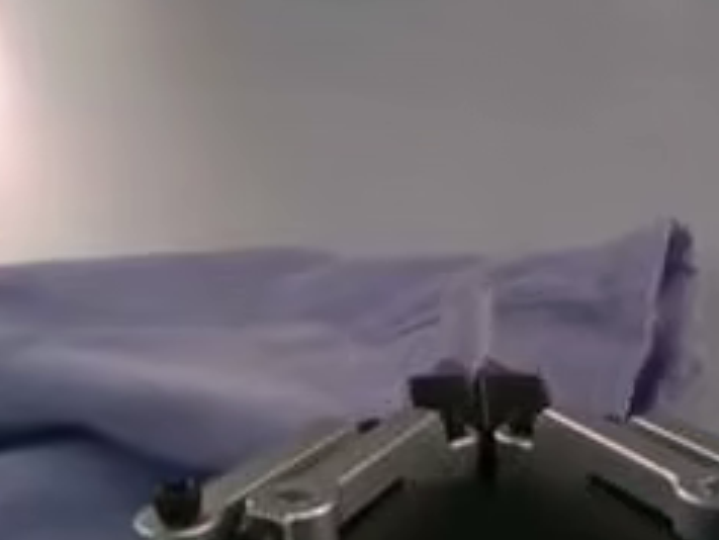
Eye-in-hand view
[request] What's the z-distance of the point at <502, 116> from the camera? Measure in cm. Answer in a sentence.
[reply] From the viewpoint of this photo, the point at <502, 116> is 42.9 cm away.
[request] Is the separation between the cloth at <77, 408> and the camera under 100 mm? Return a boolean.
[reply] false
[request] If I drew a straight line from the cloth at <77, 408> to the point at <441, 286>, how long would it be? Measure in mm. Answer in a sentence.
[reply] From the cloth at <77, 408> to the point at <441, 286> it is 118 mm.
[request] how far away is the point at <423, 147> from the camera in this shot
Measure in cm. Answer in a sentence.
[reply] The camera is separated from the point at <423, 147> by 42.7 cm.
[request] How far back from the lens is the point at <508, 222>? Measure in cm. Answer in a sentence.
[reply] The point at <508, 222> is at a depth of 36.9 cm.
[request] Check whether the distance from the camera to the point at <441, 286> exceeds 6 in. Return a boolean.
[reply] true
